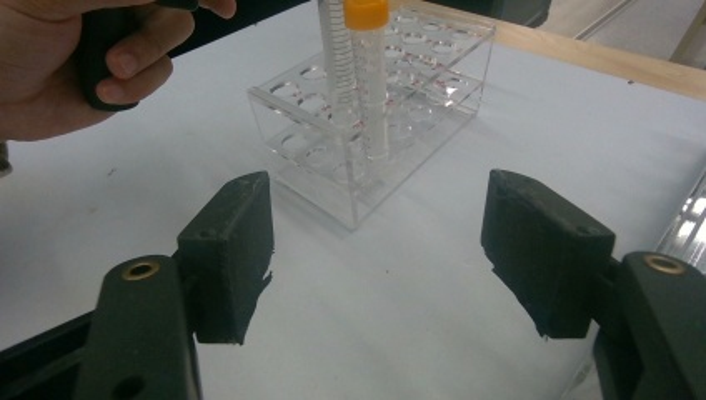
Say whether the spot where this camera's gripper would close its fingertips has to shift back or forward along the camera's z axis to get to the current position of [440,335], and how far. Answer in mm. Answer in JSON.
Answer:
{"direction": "forward", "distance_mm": 68}

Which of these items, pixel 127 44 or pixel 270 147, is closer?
pixel 127 44

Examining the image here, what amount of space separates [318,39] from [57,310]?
359 mm

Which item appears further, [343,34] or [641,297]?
[343,34]

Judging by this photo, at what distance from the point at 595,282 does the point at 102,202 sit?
0.300 m

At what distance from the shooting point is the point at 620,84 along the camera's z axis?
313mm

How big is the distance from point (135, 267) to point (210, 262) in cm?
1.4

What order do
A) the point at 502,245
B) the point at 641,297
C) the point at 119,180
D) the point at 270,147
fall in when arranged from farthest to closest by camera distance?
1. the point at 119,180
2. the point at 270,147
3. the point at 502,245
4. the point at 641,297

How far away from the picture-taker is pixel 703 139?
25.8 centimetres

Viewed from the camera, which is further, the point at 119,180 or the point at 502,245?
the point at 119,180

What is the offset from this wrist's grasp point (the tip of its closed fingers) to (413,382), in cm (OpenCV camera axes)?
(1.9, 7.8, 5.4)

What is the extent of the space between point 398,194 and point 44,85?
0.196 metres

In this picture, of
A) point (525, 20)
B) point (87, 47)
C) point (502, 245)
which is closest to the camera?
point (502, 245)

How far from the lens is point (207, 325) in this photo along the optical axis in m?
0.074

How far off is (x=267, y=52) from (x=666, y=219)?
1.273 ft

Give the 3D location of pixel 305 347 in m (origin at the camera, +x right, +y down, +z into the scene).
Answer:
(-0.024, 0.074, 0.181)

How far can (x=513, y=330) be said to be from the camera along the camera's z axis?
179mm

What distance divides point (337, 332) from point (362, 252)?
5.0cm

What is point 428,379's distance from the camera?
0.167 m

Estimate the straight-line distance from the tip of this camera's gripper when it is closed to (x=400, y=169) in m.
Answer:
0.151

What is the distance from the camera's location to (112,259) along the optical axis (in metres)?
0.227

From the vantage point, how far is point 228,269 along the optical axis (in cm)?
7.1

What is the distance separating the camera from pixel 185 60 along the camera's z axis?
0.412m

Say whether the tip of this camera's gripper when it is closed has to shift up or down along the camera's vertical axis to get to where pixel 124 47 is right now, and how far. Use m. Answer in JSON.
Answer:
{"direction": "up", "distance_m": 0.076}

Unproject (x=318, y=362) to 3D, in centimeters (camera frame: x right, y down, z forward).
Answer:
(-1.6, 7.9, 17.6)

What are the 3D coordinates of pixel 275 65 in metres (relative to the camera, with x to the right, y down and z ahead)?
(-0.082, -0.143, 0.385)

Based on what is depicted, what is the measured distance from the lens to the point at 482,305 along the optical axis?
0.620ft
